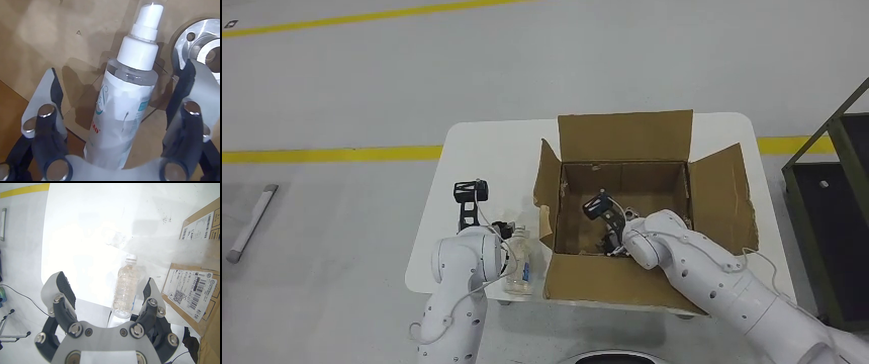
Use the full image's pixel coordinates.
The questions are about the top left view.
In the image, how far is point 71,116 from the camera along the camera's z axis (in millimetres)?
155

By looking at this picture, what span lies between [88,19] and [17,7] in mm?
59

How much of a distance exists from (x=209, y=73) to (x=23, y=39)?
0.473ft

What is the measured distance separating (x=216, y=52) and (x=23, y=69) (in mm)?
165

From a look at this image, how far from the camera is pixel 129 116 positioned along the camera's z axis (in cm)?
10.9

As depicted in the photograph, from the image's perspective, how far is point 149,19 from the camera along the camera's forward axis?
0.310ft

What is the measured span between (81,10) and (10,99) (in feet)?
0.357

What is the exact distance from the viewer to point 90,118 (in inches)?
6.04

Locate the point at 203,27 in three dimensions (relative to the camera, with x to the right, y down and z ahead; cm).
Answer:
(6.7, -4.5, 10.3)

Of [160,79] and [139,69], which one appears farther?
[160,79]

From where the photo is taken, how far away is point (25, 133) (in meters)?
0.083

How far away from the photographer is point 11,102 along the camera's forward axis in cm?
15.3

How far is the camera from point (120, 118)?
4.30 inches

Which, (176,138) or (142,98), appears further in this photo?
(142,98)

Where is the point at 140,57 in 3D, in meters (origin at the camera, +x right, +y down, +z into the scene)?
(0.018, -0.021, 0.098)

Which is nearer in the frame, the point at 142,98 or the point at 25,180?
the point at 25,180

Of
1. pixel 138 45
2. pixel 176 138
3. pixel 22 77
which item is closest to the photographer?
pixel 176 138

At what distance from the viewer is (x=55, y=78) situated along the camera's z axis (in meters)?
0.107

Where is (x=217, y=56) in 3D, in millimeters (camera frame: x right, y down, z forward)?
(84, -26, 113)

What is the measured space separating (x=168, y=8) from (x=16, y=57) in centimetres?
13.3

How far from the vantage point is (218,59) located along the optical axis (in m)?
0.113

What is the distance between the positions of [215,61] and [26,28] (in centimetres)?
15.6

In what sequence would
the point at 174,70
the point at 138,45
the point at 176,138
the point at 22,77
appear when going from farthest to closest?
the point at 22,77 → the point at 174,70 → the point at 138,45 → the point at 176,138
